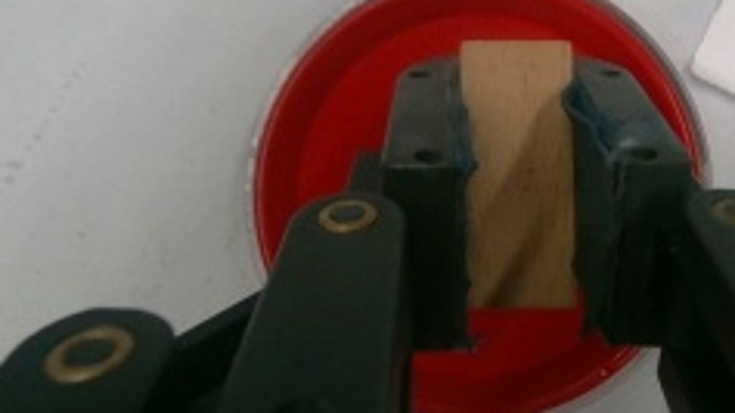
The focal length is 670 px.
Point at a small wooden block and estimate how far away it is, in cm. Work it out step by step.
Position in the image: (522, 116)
Edge pixels: (517, 41), (520, 308)
Span in pixels = √((520 − 517)² + (308 − 41)²) = 267 px
True span ≈ 3.9 cm
Depth = focal length × true span ÷ span in pixels = 670 × 3.9 ÷ 267 = 9.8 cm
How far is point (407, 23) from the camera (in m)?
0.118
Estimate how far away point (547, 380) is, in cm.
11.1
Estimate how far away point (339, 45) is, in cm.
11.6
